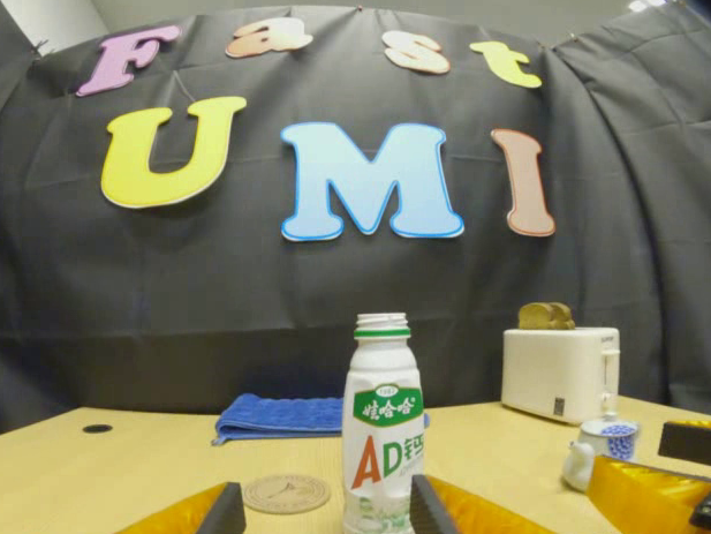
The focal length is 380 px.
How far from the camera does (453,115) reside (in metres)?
0.838

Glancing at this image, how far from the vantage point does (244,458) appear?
42.0 centimetres

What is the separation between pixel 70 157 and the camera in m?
0.682

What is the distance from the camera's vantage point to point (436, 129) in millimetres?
810

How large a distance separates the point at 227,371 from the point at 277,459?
10.67 inches

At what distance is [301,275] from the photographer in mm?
690

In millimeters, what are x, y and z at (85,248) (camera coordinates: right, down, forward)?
(-572, -72, 641)

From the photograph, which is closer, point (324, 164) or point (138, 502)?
point (138, 502)

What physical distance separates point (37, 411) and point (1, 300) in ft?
1.053

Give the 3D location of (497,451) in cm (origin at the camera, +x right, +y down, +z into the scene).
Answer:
(21.0, 28.2, 43.1)

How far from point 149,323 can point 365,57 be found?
36.13 inches

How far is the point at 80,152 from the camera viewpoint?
2.257 ft

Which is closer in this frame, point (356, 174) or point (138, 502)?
point (138, 502)

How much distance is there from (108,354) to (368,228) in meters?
0.604

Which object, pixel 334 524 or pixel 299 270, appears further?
pixel 299 270

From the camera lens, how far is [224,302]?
659 mm

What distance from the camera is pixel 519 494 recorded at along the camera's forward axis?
29.7cm

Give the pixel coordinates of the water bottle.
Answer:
(384, 434)
